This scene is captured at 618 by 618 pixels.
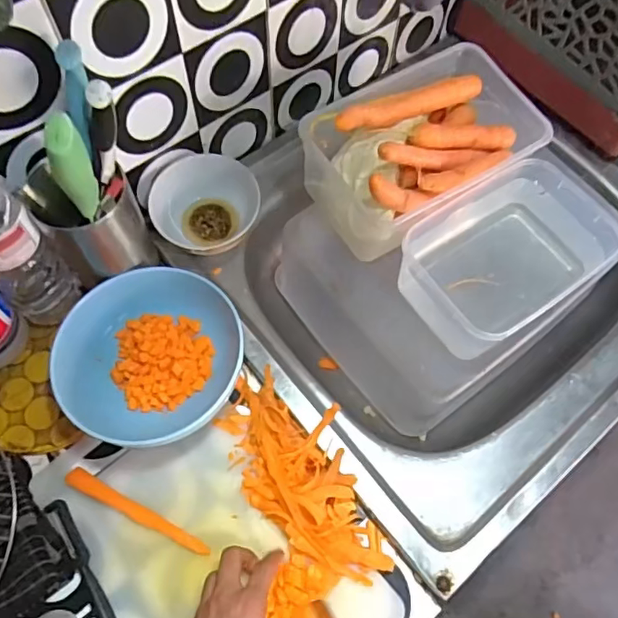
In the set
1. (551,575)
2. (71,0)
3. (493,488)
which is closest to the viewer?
(71,0)

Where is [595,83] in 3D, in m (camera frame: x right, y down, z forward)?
(0.333, -0.262, 0.629)

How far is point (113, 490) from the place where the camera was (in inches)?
20.48

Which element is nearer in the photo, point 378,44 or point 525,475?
point 525,475

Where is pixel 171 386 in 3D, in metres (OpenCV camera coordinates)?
(-0.137, 0.077, 0.540)

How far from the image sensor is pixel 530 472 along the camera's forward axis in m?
0.532

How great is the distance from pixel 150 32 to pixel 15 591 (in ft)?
1.599

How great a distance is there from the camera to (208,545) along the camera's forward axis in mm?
503

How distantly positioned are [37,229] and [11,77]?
121mm

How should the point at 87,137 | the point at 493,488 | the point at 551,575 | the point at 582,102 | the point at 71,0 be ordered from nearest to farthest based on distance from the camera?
1. the point at 71,0
2. the point at 87,137
3. the point at 493,488
4. the point at 582,102
5. the point at 551,575

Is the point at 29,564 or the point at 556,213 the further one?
the point at 556,213

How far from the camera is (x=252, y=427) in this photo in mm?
542

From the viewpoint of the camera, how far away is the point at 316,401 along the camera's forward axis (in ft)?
1.816

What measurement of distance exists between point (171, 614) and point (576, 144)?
705 millimetres

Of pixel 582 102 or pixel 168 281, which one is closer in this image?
pixel 168 281

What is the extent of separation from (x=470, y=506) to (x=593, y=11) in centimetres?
53.7

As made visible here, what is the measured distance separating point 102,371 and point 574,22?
0.634 m

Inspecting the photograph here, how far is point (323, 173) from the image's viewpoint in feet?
1.805

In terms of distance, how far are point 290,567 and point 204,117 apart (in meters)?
0.457

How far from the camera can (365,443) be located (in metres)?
0.544

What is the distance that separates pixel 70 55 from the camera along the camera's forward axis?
0.395 metres

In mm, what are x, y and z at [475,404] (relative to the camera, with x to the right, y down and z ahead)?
(201, 115, 651)

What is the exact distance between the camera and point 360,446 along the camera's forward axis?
0.541m
